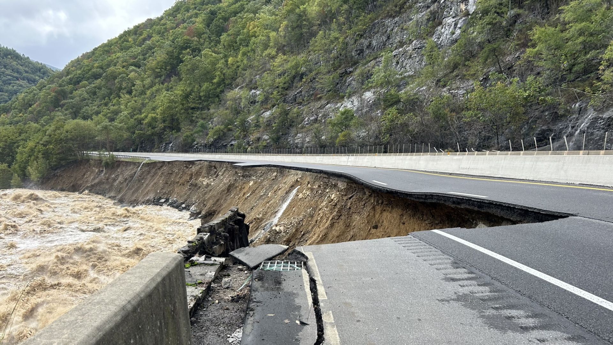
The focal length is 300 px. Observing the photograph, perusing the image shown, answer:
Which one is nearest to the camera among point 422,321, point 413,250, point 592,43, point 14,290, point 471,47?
point 422,321

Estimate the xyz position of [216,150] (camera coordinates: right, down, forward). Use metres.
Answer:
(-20.50, -5.01, 68.44)

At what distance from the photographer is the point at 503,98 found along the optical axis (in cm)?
2794

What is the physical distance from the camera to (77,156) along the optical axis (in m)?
60.9

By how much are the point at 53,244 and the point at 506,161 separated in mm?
26751

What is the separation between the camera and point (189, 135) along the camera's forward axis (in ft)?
252

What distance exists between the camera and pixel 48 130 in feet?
207

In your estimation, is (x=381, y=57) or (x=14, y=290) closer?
(x=14, y=290)

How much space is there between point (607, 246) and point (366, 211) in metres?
7.25

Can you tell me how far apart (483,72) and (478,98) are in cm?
961

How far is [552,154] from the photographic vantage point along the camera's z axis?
11984 mm

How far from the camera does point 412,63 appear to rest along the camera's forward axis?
48188 millimetres

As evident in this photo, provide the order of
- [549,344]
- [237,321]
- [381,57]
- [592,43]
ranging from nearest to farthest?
[549,344] → [237,321] → [592,43] → [381,57]

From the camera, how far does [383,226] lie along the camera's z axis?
10.2m

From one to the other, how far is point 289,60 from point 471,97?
2070 inches

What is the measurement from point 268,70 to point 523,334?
8233 centimetres

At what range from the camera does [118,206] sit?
37.5 metres

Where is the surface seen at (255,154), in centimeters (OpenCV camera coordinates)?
(-886, -312, 5169)

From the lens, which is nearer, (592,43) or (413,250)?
(413,250)

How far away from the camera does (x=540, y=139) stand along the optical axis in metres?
27.2

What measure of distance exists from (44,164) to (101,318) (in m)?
75.6

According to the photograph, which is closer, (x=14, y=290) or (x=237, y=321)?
(x=237, y=321)

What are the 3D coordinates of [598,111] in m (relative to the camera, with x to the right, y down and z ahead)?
(22.17, -4.59, 22.70)
